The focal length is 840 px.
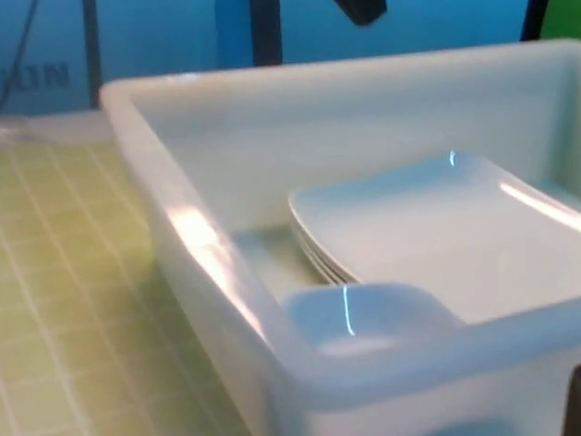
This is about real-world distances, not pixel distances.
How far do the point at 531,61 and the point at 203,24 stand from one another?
450 millimetres

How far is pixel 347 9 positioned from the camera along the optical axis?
0.546 m

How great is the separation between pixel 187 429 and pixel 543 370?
0.231 meters

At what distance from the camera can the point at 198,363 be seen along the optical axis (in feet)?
1.991

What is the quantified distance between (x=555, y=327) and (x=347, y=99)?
0.381m

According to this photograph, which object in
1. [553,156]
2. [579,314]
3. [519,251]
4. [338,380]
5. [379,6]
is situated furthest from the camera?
[553,156]

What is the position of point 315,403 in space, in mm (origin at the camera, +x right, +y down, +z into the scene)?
(11, 84, 383)

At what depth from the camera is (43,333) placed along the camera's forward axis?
0.629 m

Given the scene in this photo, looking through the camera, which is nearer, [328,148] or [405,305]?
[405,305]

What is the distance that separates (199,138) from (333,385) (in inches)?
15.18

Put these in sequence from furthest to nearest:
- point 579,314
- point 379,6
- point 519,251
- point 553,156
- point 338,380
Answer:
point 553,156, point 519,251, point 379,6, point 579,314, point 338,380

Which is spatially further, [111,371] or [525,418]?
[111,371]

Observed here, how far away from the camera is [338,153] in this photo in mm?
784

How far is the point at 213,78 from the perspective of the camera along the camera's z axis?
71.7 centimetres

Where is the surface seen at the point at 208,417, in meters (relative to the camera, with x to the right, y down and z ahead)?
(-0.054, 0.132, 0.558)

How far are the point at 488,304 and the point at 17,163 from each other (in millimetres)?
502

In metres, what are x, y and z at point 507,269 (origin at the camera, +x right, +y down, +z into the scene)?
(0.185, 0.044, 0.709)

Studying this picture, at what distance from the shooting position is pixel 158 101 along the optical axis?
69.2 cm

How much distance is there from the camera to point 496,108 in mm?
826

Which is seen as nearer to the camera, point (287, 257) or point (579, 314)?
point (579, 314)

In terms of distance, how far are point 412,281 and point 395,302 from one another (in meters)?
0.117

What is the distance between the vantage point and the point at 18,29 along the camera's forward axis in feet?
3.189

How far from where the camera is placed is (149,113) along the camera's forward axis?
0.694m
